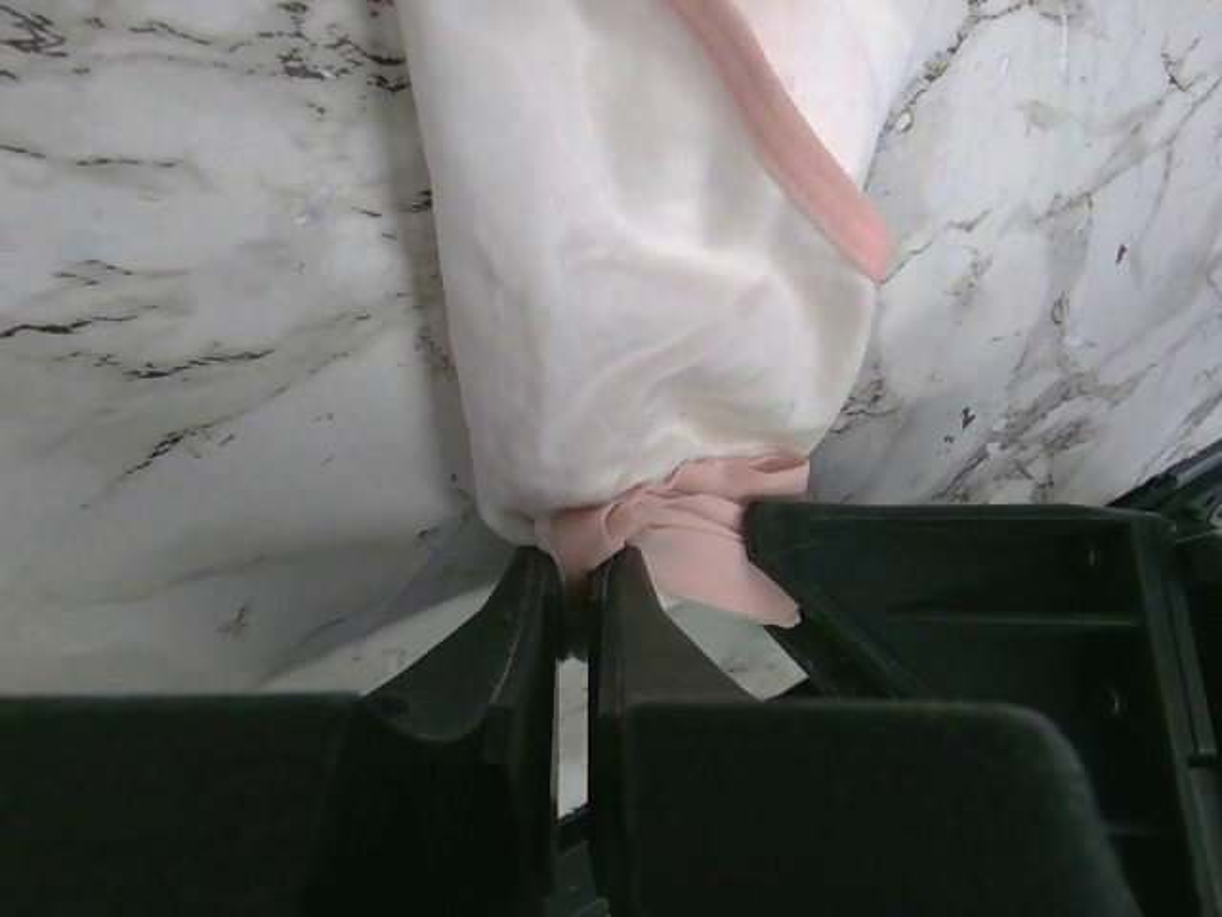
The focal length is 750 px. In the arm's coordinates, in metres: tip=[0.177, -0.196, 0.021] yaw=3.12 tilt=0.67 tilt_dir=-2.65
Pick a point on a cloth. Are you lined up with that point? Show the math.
Cloth: pixel (663, 239)
Going straight down, the gripper lands at: (554, 533)
Error right in the image ~ 0.017 m
Error up in the image ~ 0.061 m
Image right, in the arm's axes = (cos(yaw), sin(yaw)) = (cos(3.12), sin(3.12)) = (-1.000, 0.022)
Image up, in the arm's axes = (-sin(yaw), cos(yaw)) = (-0.022, -1.000)
Move = error right * image right + error up * image up = 0.017 * (-1.000, 0.022) + 0.061 * (-0.022, -1.000) = (-0.018, -0.061) m
New position = tip + move = (0.177, -0.196) + (-0.018, -0.061) = (0.159, -0.257) m
Length of the move = sqrt((-0.018)**2 + (-0.061)**2) = 0.064 m
Lined up (within 0.02 m)? 0.064 >= 0.02, so no
